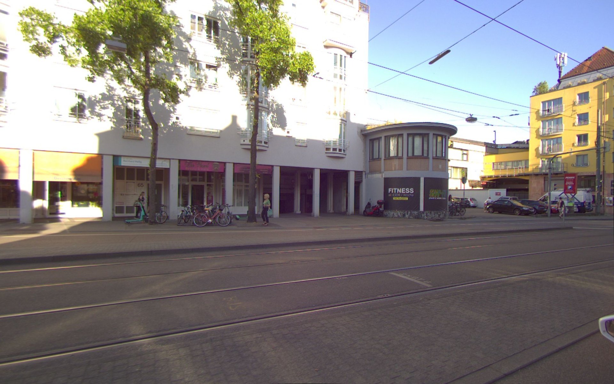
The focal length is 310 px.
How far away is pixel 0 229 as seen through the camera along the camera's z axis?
42.0 feet

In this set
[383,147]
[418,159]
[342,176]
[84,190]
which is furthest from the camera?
[342,176]

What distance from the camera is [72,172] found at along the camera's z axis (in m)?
16.2

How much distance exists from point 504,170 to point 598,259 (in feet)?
169

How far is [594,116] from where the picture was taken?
114 ft

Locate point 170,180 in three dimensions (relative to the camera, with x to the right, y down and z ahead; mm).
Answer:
(-8154, -757, 18447)

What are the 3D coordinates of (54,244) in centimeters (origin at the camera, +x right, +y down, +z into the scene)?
(-682, 130, 843)

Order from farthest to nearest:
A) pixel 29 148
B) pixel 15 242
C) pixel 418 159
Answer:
pixel 418 159, pixel 29 148, pixel 15 242

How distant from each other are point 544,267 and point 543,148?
5024 cm

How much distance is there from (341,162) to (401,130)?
4978mm

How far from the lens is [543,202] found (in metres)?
32.8

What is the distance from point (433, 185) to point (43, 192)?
2462 centimetres

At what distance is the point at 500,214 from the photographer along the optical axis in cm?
2661

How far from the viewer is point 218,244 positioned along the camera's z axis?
897 centimetres

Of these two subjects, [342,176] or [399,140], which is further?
[342,176]

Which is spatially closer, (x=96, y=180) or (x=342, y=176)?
(x=96, y=180)

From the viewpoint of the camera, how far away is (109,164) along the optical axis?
17.0 m

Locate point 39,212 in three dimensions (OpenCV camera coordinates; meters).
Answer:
(-15.15, 0.98, 17.70)

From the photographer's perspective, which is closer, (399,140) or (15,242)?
(15,242)

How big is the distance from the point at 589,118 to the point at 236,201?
158 ft

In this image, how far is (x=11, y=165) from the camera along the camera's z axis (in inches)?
589

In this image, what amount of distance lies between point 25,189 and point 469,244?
19.6 meters

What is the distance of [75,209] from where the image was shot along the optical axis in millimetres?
18662
